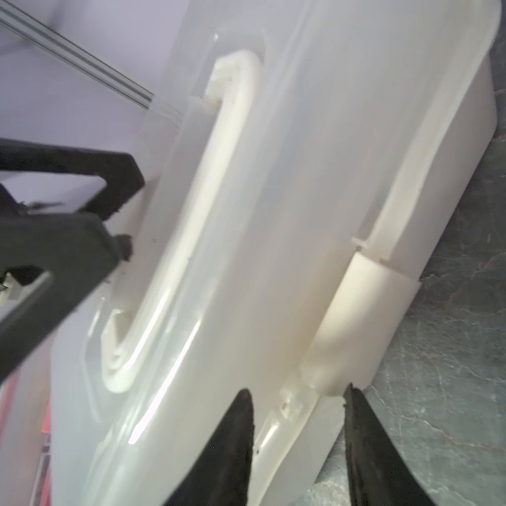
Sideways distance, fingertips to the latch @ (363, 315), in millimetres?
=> From here, 23 millimetres to the right.
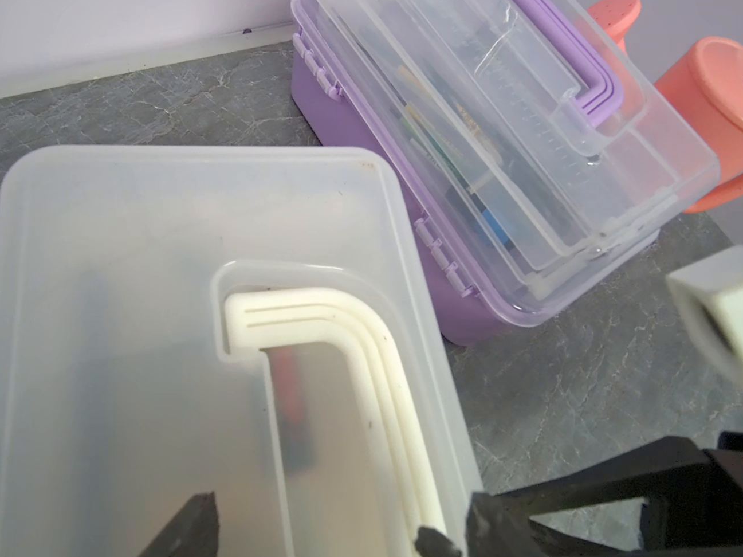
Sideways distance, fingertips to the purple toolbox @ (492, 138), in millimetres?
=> From here, 85 millimetres to the right.
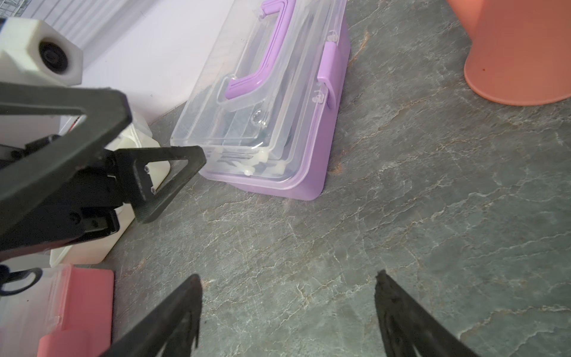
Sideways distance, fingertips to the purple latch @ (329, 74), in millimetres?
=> From here, 45 millimetres to the right.
